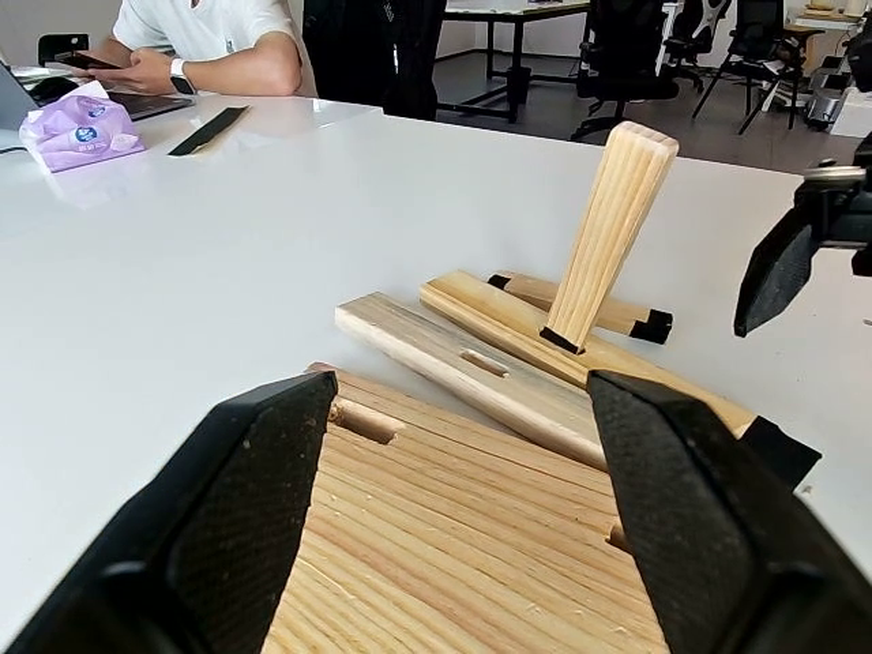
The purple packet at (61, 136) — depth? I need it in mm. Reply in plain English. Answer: In camera coordinates, the purple packet at (61, 136) has a depth of 511 mm.
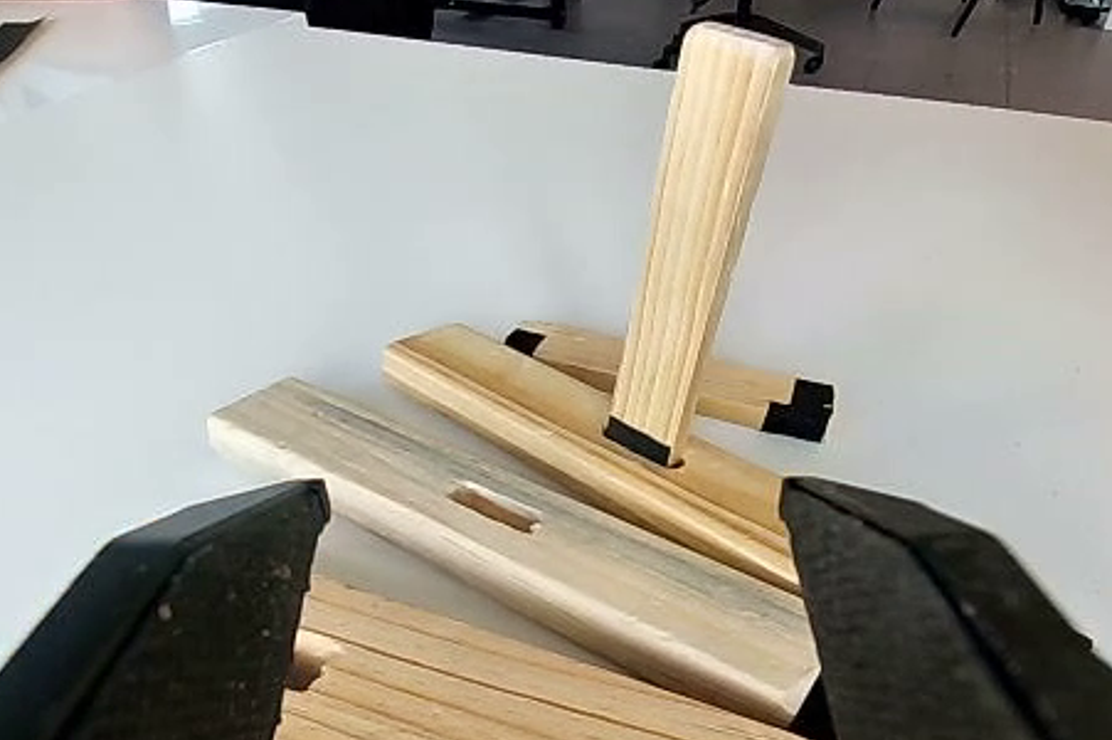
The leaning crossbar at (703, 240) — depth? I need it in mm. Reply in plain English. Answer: In camera coordinates, the leaning crossbar at (703, 240) has a depth of 202 mm.
